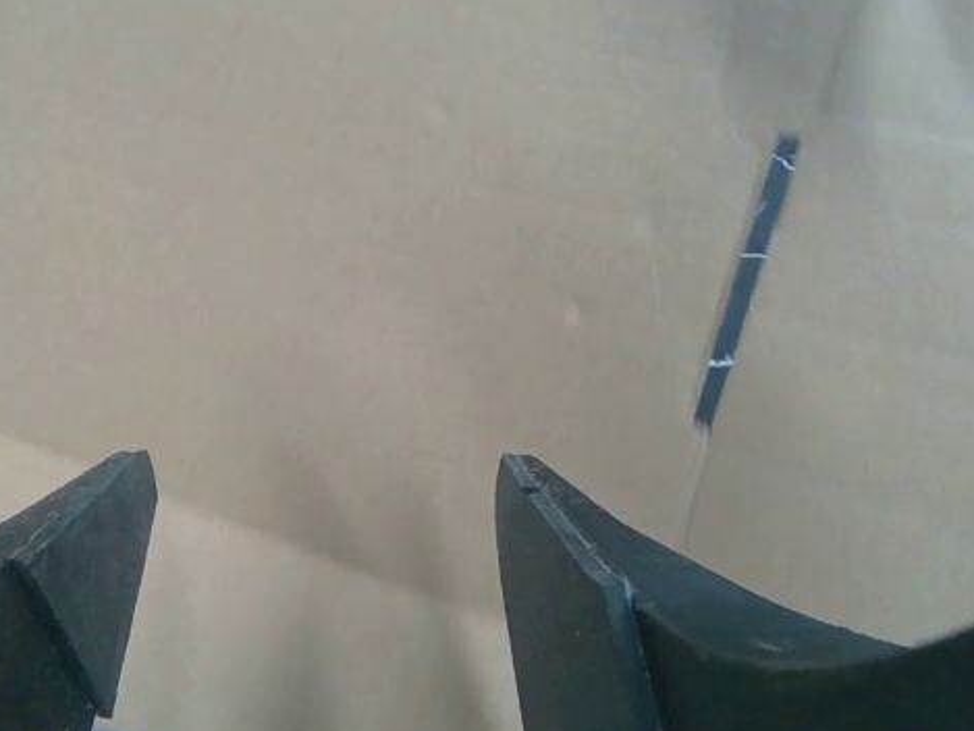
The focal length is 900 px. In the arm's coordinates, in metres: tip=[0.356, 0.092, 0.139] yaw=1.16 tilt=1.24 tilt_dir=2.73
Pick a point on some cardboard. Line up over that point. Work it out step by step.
Cardboard: pixel (287, 150)
Going straight down, the gripper lands at: (323, 578)
Gap right in the picture ≈ -0.009 m
Gap up in the picture ≈ 0.092 m
Picture right, in the arm's axes = (cos(yaw), sin(yaw)) = (cos(1.16), sin(1.16)) = (0.399, 0.917)
Picture up, in the arm's axes = (-sin(yaw), cos(yaw)) = (-0.917, 0.399)
Move = gap right × picture right + gap up × picture up = -0.009 × (0.399, 0.917) + 0.092 × (-0.917, 0.399) = (-0.088, 0.028) m
Target = tip + move = (0.356, 0.092) + (-0.088, 0.028) = (0.268, 0.120) m
Distance to move = √((-0.088)² + 0.028²) = 0.092 m
Lined up before moving (within 0.02 m)? 0.092 ≥ 0.02, so no
